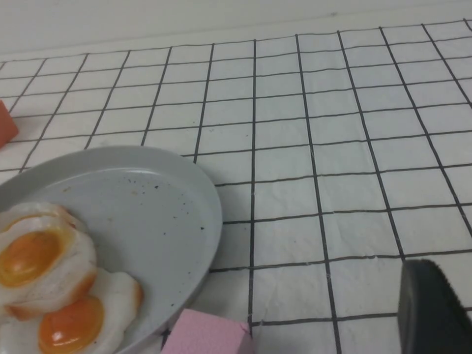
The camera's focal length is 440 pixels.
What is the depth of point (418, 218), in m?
0.30
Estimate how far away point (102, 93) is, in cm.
44.8
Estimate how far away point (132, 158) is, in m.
0.35
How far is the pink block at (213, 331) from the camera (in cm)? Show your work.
Real span ≈ 3.7 cm
Endpoints: (171, 331), (248, 331)
Span in pixels = 248 - 171 = 77 px
Distance = focal length · real span / span in pixels = 440 · 3.7 / 77 = 21.1 cm
